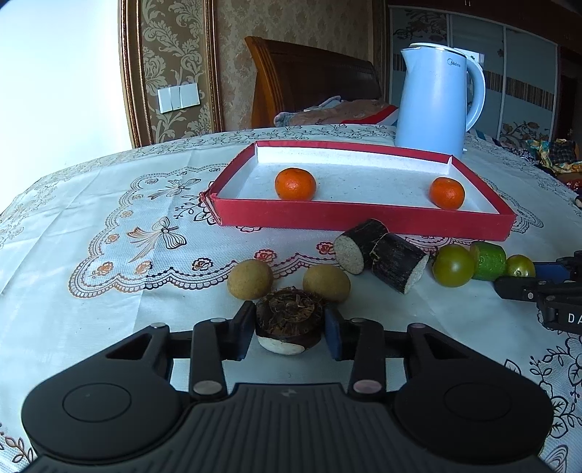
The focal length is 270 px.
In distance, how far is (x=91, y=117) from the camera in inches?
24.82

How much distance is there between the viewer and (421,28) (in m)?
2.413

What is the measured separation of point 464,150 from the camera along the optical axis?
0.512 metres

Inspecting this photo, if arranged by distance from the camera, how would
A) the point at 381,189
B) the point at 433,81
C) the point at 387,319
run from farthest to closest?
the point at 433,81, the point at 381,189, the point at 387,319

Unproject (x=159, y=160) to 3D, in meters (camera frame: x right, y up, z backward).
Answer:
(-0.244, 0.156, -0.463)

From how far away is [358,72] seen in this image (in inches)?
76.48

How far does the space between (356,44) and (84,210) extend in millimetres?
2562

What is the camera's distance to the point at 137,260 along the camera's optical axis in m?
0.221

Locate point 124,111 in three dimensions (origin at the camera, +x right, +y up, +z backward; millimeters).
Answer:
(-531, 425, -695)

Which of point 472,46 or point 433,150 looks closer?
point 433,150

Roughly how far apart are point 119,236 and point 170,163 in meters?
0.233

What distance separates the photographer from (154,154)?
506 millimetres

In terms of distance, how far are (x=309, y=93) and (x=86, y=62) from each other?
116.4 centimetres

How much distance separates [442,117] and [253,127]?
1.005m

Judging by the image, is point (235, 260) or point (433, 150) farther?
point (433, 150)

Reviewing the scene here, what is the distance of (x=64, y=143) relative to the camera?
60.2 centimetres

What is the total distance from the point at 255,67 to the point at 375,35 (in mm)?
1967

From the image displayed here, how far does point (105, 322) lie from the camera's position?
6.34 inches

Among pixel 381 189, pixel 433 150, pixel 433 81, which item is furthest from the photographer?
pixel 433 150

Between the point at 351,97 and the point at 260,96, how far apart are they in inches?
40.42

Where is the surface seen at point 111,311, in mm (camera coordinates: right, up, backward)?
(-133, -53, -169)

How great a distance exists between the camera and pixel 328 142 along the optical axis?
0.385 metres

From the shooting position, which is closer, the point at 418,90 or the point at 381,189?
the point at 381,189
